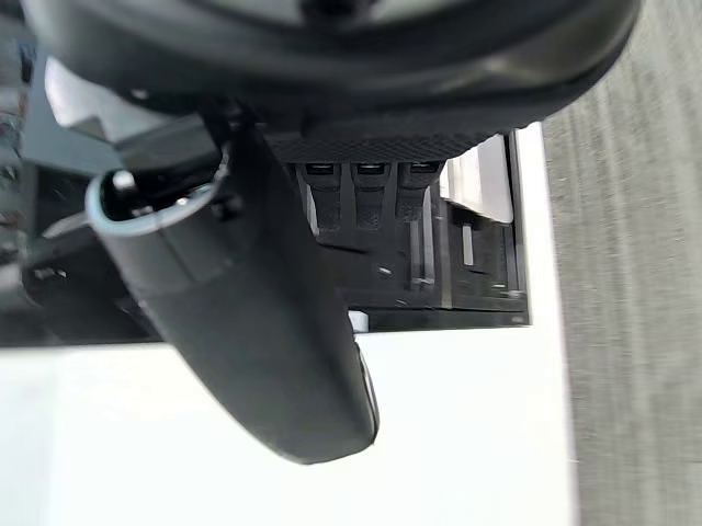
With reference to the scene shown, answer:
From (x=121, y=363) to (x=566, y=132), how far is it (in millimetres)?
801

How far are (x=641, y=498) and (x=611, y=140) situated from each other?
1.998ft

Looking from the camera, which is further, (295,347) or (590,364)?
(590,364)

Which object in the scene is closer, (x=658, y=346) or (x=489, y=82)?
(x=489, y=82)

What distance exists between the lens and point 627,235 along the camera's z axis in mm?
576

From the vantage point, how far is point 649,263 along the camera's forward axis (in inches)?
21.59

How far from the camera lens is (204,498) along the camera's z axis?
0.589 feet

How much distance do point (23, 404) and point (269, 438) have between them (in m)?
0.15

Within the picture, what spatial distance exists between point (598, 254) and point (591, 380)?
0.739ft

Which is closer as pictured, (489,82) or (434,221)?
(489,82)

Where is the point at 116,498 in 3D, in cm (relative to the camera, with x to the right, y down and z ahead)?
(-11.7, 11.3, 16.0)

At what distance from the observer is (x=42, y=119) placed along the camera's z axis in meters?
0.15

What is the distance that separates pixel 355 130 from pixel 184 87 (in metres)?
0.03

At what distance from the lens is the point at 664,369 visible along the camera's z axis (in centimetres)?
51.7

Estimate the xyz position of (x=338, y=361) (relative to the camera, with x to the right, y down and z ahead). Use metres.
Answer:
(-0.004, 0.019, 0.068)

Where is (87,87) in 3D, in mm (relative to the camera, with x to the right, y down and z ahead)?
(-38, -25, 46)

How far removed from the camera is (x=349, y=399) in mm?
73

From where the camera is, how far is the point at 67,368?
0.512ft

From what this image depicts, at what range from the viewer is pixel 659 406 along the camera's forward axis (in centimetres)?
51.3

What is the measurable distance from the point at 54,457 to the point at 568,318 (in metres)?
0.70

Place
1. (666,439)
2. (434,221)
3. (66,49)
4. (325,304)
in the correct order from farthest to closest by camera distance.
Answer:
1. (666,439)
2. (434,221)
3. (325,304)
4. (66,49)

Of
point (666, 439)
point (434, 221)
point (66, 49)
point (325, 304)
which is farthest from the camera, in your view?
point (666, 439)

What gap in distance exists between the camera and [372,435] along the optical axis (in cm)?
8.5
